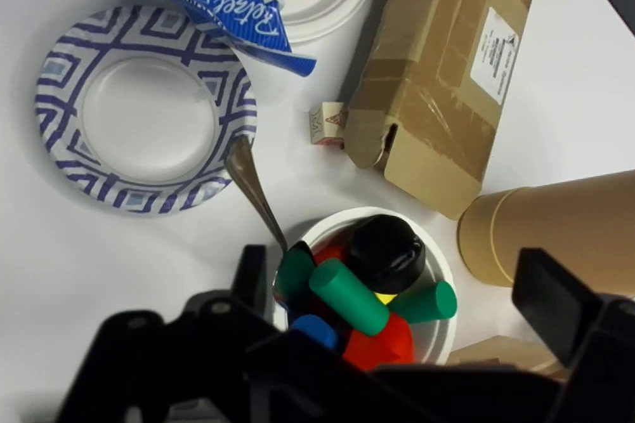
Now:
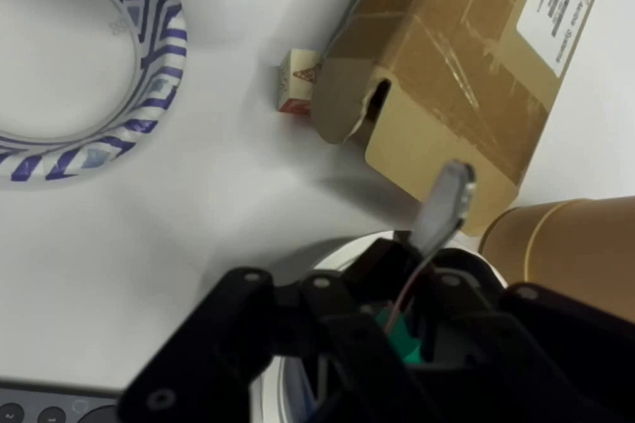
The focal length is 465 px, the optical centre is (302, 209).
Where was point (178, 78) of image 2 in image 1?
[254, 132]
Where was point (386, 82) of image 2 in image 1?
[394, 125]
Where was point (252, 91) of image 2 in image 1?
[293, 132]
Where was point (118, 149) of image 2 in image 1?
[223, 185]
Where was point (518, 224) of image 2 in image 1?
[483, 207]
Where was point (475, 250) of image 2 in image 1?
[454, 229]
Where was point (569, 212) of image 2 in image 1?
[516, 197]
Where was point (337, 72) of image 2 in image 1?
[360, 120]
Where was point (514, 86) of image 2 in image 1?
[473, 115]
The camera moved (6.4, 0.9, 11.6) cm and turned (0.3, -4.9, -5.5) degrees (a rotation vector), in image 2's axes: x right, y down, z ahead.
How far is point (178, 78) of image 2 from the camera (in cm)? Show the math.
In image 1: (254, 132)
Lens distortion: small
Without the rotation = (254, 132) rotated by (-0.3, 4.9, 5.5) degrees = (301, 133)
Shift in x = 301 - 178 = 123 px
Pixels from centre = 301 - 302 = -1 px
Depth = (focal length × move right - pixels from centre × move ahead) / shift = (465 × 6.4 - (-1) × 11.6) / 123 = (2976 - (-11.6)) / 123 = 2987.6 / 123 = 24.3 cm
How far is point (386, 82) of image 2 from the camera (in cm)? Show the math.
In image 1: (394, 125)
Lens distortion: small
Without the rotation = (394, 125) rotated by (-0.3, 4.9, 5.5) degrees = (444, 137)
Shift in x = 444 - 386 = 58 px
Pixels from centre = 444 - 302 = 142 px
Depth = (focal length × move right - pixels from centre × move ahead) / shift = (465 × 6.4 - 142 × 11.6) / 58 = (2976 - 1647.2) / 58 = 1328.8 / 58 = 22.9 cm
